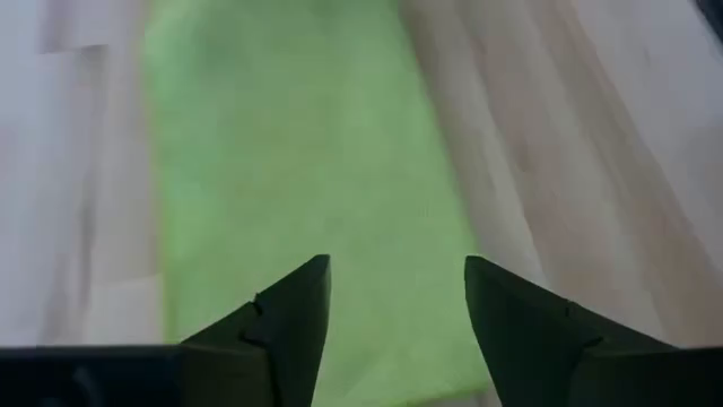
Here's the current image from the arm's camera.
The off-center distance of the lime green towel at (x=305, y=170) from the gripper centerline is 0.042 m to the left.
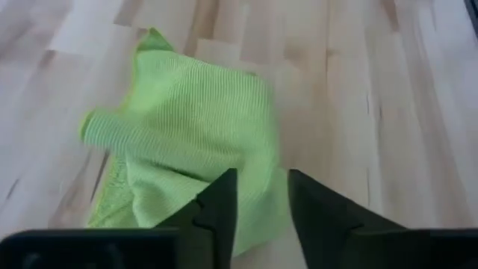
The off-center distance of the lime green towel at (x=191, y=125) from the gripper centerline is 0.045 m to the left.
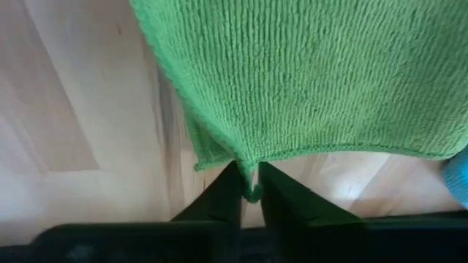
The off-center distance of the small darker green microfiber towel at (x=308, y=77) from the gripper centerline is 0.020 m to the right.
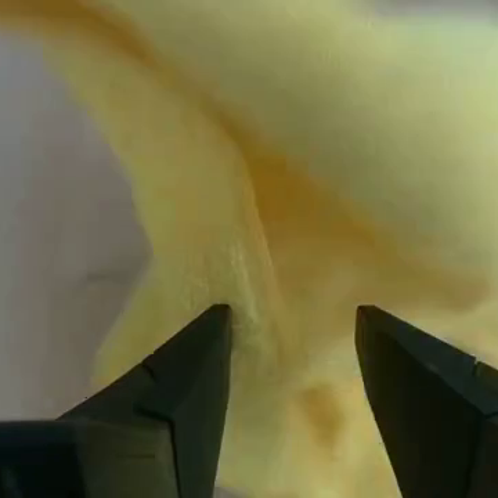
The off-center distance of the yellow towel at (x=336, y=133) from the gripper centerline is 0.013 m to the right.
